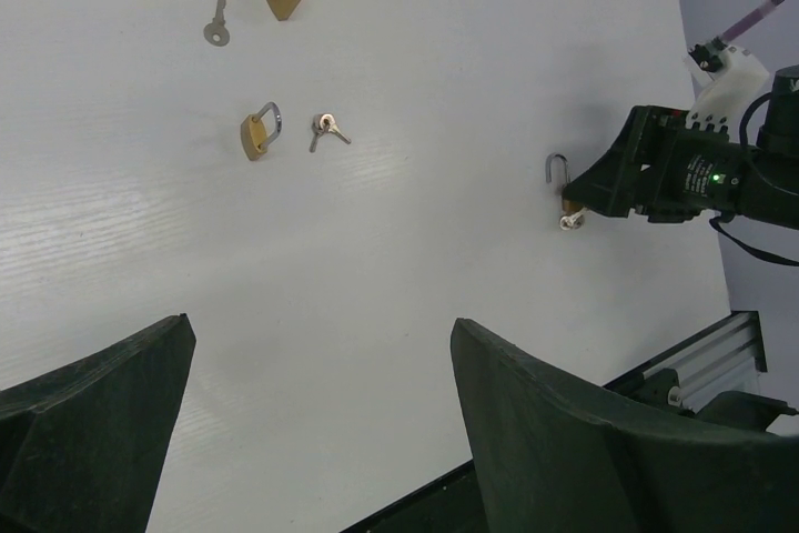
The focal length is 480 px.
Is it a move to the right to line the TCP up with the key at (215, 30)? True or false? false
In this wrist-cam shot, is the small brass padlock at (254, 139) on the left or the right side of the fingers? left
Approach-axis distance from fingertips to the small brass padlock at (254, 139), please. 223 millimeters
Tell me whether the jaws would still fall short of the key at (215, 30) once pushed 120 millimeters along their axis. True or false? true
